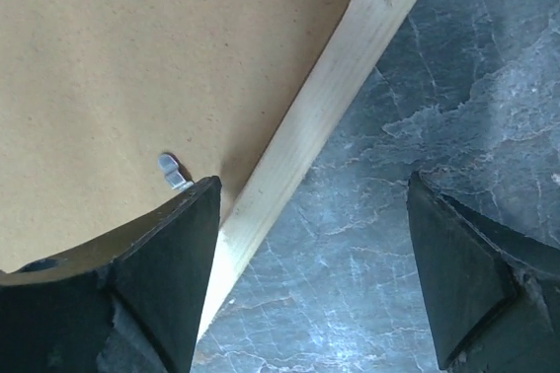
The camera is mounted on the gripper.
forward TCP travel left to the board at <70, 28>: 4.4 centimetres
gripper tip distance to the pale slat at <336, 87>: 3.8 centimetres
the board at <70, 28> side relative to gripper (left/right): left
